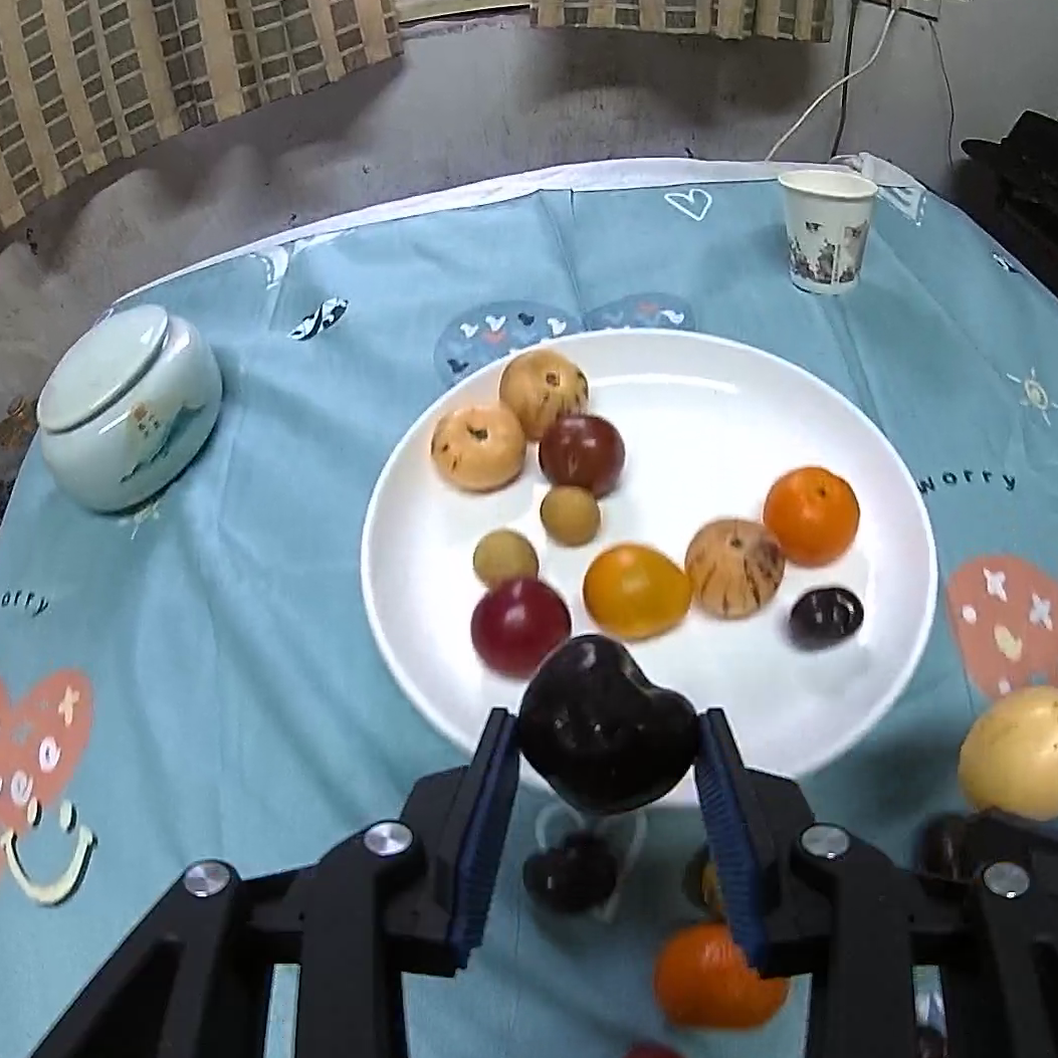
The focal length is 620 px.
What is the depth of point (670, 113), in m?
0.84
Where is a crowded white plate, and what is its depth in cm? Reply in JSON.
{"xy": [886, 490], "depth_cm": 27.6}
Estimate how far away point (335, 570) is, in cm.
28.1
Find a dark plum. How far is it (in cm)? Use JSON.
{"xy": [604, 732], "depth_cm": 11.0}
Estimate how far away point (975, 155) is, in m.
0.83
